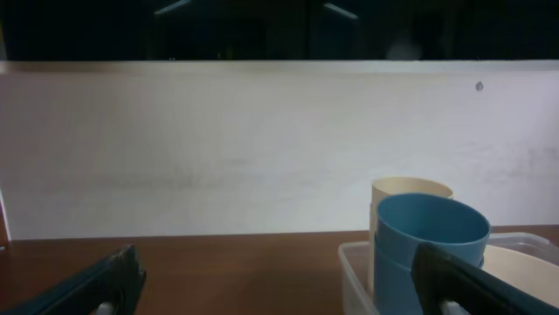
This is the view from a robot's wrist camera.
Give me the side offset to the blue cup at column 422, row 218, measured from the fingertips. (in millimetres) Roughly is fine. right: 147 millimetres
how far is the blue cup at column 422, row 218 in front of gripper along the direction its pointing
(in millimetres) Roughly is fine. 164 millimetres
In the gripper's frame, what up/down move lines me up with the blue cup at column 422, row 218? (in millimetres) down: 112 millimetres
